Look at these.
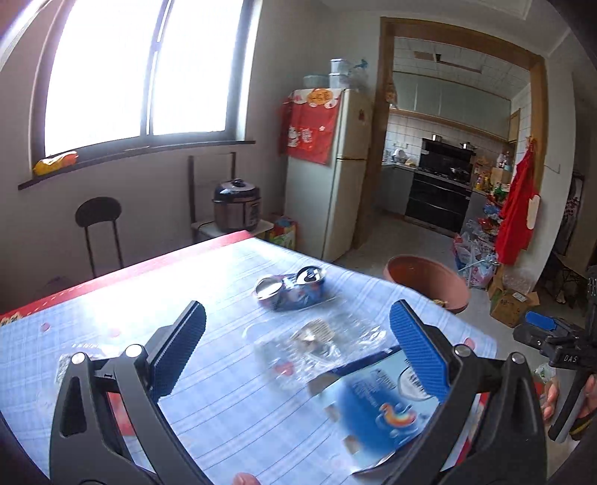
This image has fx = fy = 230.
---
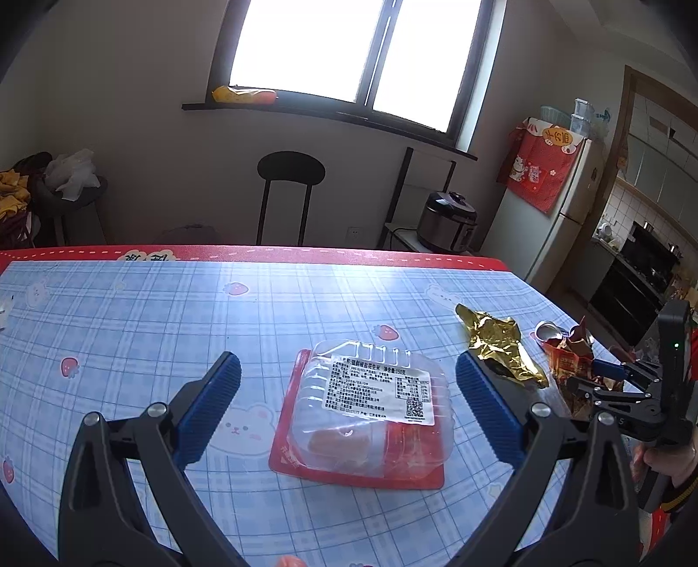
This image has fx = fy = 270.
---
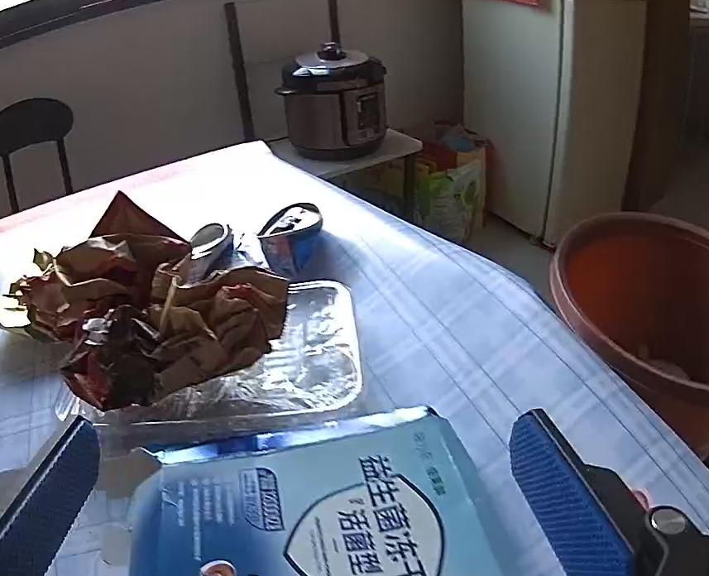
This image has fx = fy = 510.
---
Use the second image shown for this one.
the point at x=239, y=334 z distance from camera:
250 millimetres
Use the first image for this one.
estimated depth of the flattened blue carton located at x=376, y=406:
178 millimetres
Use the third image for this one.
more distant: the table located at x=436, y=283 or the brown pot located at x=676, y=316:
the brown pot
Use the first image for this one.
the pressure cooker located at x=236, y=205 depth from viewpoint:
1187 millimetres
